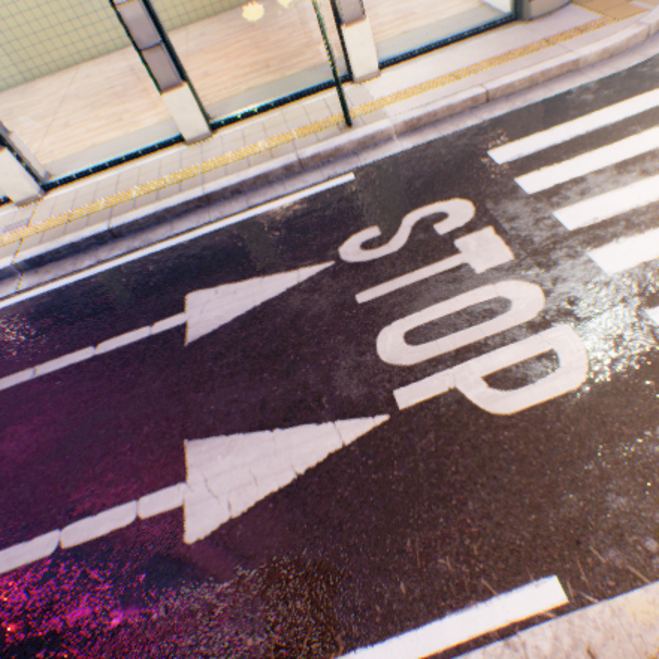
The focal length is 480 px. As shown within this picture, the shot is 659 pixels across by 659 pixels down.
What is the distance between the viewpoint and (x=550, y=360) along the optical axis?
3678 millimetres

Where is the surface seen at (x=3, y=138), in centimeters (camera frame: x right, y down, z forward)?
(-482, -287, 758)

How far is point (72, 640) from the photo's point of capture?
346cm

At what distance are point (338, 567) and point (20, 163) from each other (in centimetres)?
786

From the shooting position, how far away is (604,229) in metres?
4.40

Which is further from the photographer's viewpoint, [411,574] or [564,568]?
[411,574]

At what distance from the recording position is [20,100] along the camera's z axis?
1270cm

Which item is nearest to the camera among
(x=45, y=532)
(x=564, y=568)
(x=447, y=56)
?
(x=564, y=568)

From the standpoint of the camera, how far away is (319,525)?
3424mm

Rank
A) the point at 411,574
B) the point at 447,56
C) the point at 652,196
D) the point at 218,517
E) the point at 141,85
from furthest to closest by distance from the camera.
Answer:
the point at 141,85 → the point at 447,56 → the point at 652,196 → the point at 218,517 → the point at 411,574

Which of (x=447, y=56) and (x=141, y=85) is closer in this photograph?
(x=447, y=56)

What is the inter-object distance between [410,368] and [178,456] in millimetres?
2102

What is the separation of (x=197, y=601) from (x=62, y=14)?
14515 millimetres

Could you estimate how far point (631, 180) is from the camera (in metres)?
4.72

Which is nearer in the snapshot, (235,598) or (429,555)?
(429,555)

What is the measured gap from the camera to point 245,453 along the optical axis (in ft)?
13.1

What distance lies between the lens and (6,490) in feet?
14.9

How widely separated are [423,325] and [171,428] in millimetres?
2448

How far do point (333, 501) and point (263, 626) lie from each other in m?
0.87

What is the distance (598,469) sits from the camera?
3054 millimetres

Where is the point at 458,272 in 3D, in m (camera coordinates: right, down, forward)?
(1.28, -0.56, 4.61)

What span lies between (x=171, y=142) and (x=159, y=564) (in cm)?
661

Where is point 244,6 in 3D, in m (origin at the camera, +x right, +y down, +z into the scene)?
(-2.23, -8.66, 12.95)
